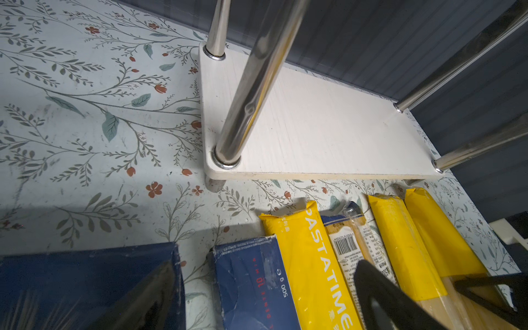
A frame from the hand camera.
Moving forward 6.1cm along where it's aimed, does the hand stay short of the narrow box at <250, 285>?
No
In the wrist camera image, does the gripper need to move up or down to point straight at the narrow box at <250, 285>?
Down
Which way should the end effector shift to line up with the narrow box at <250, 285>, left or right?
Left
